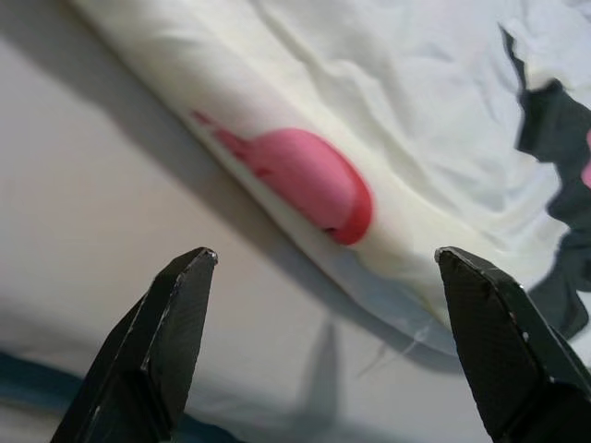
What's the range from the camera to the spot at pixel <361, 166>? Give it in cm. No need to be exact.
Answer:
It's roughly 13 cm from the lens.
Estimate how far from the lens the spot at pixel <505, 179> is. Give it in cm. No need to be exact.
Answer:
The camera is 20 cm from the spot at pixel <505, 179>.
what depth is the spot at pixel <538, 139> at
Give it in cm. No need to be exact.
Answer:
Maybe 23 cm.
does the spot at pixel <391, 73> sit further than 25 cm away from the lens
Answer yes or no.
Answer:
No
